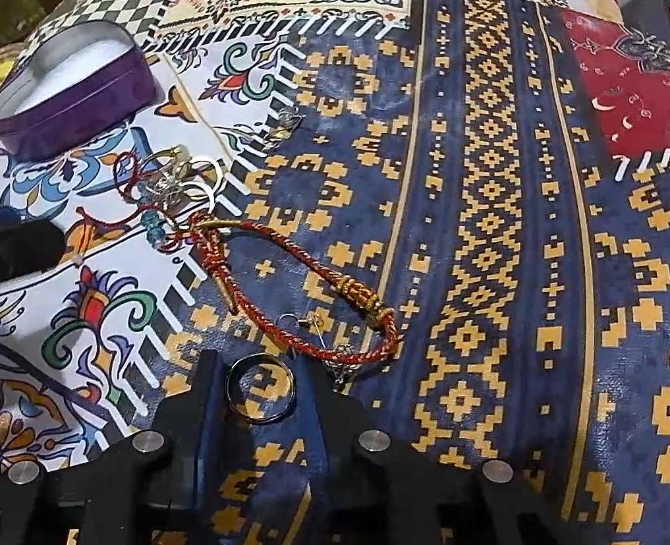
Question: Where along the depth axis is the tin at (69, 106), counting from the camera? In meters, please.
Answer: Estimated at 0.159 m.

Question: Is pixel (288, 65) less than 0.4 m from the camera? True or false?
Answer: True.

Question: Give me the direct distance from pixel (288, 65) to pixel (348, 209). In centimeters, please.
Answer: It's about 9.5 cm.

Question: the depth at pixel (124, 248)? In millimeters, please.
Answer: That's 143 mm.

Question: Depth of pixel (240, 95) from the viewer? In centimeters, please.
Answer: Close to 19.1 cm.

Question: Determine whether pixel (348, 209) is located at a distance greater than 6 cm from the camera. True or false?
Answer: True.

